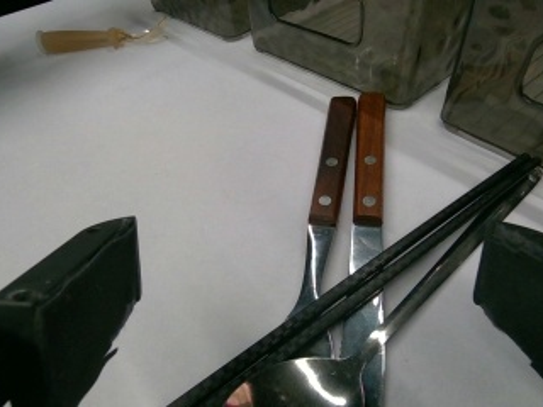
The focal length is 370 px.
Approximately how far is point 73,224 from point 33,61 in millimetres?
248

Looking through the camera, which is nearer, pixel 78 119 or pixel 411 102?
pixel 411 102

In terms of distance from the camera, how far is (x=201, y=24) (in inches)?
13.51

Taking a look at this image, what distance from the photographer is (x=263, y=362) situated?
0.129m

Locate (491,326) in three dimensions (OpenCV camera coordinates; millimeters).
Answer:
(79, 44, 132)

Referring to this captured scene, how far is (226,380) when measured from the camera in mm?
127

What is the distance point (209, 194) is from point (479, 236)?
13.0 cm

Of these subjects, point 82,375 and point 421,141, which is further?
point 421,141

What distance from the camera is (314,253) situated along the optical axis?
6.30 inches

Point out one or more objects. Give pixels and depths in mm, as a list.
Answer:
- black chopsticks (421, 231): 158 mm

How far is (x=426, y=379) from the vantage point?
4.87 inches

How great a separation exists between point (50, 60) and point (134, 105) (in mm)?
152

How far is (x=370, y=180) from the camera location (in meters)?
0.176

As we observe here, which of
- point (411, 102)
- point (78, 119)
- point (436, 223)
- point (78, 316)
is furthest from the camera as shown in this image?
point (78, 119)

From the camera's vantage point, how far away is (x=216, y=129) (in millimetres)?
237

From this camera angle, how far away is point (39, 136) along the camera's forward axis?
26.0 cm

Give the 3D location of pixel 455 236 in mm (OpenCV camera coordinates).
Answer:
(80, 14, 160)

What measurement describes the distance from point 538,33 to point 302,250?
0.429 ft
